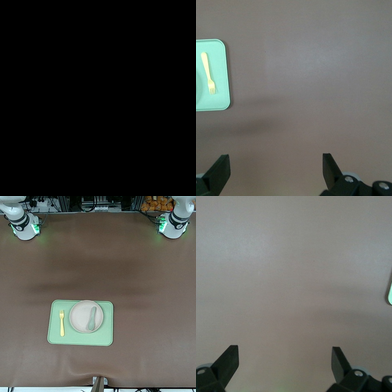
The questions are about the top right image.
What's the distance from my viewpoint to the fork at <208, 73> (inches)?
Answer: 22.9
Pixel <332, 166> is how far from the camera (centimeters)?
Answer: 12.3
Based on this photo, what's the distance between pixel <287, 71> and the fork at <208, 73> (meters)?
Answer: 0.295
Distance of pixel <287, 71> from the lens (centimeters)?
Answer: 59.8
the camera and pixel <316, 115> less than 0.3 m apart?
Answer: no
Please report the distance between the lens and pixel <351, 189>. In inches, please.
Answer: 3.8
